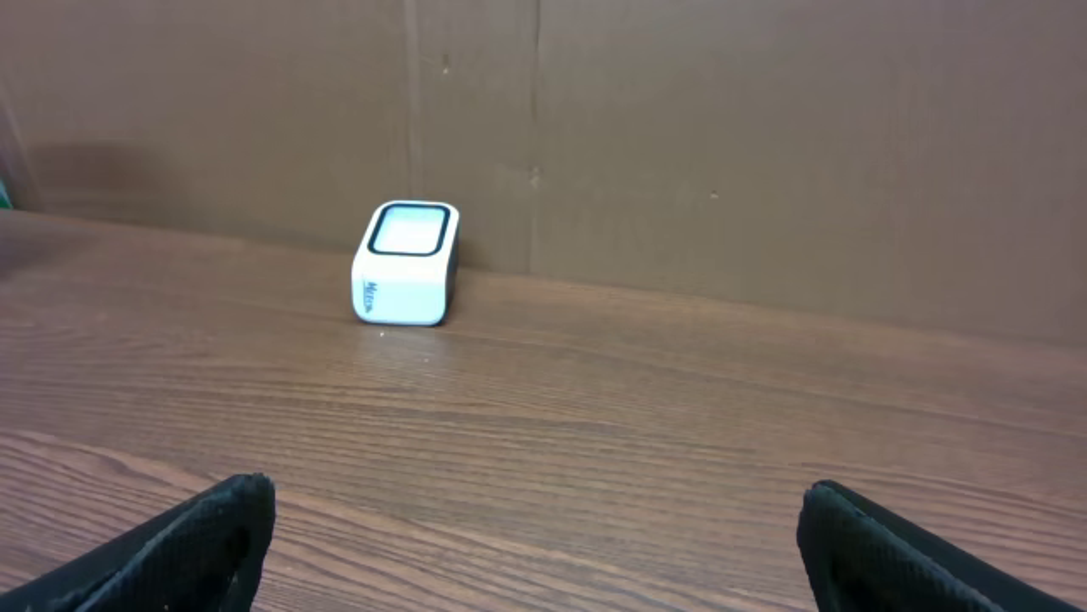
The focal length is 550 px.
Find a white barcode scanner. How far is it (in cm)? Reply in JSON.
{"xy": [405, 257], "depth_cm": 52.6}
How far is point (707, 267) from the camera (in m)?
0.61
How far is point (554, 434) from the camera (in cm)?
39.7
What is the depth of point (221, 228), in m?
0.76
